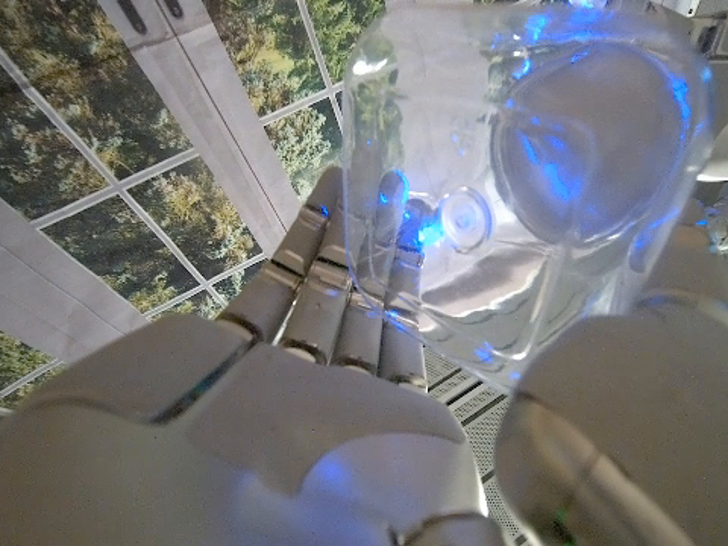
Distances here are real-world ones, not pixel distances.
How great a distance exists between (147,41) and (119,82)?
5.9 centimetres

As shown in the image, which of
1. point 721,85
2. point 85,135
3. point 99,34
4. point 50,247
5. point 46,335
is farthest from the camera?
point 46,335

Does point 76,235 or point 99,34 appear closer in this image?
point 99,34

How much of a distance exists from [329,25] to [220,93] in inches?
6.89

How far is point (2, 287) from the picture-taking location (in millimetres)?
531

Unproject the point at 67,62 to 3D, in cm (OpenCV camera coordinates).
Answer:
(-33.2, -21.9, 42.6)

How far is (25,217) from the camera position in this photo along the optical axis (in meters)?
0.49

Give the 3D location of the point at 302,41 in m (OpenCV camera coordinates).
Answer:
(-0.082, -0.296, 0.492)

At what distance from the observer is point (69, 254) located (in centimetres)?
53.7

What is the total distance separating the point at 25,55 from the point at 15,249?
0.24 m

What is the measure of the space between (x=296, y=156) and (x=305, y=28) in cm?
16.4

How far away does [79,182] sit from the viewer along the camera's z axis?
1.617 ft

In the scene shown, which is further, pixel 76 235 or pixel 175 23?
pixel 76 235

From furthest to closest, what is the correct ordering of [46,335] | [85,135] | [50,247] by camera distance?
[46,335], [50,247], [85,135]

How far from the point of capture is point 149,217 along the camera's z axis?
0.55 meters

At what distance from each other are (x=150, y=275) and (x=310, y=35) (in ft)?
1.41

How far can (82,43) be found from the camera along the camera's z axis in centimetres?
42.2

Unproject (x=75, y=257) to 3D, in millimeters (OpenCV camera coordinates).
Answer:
(-420, -20, 542)

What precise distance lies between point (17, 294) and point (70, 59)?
1.077ft

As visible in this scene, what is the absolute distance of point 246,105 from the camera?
51.0 cm

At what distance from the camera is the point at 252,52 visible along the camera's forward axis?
479 mm

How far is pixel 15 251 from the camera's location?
51.1 cm

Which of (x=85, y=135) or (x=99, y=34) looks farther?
(x=85, y=135)
